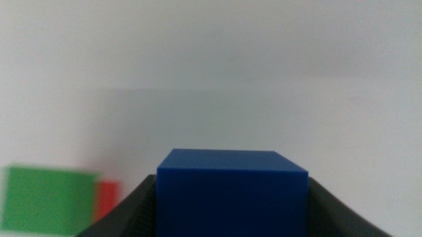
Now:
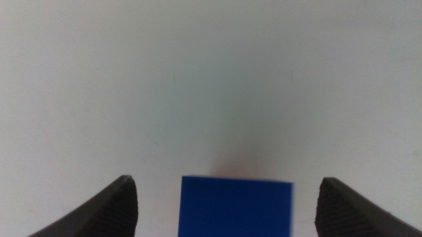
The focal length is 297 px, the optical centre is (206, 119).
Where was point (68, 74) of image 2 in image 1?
out of view
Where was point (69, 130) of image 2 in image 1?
out of view
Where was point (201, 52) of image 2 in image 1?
[79, 68]
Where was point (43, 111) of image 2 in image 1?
out of view
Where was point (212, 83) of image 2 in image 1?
[86, 94]
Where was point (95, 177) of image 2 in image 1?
out of view
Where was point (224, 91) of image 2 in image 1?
[95, 102]
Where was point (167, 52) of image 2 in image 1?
[50, 67]
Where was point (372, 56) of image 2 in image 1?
[223, 75]
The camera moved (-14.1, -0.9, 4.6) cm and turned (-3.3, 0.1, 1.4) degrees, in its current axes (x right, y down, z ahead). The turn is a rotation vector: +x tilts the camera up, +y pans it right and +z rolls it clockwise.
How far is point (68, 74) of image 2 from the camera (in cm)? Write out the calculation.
Match in image 1: out of view, so can't triangulate
Depth by eye ~ 28.5 cm
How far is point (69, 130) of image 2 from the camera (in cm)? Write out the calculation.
Match in image 1: out of view, so can't triangulate
Depth by eye ~ 27.4 cm
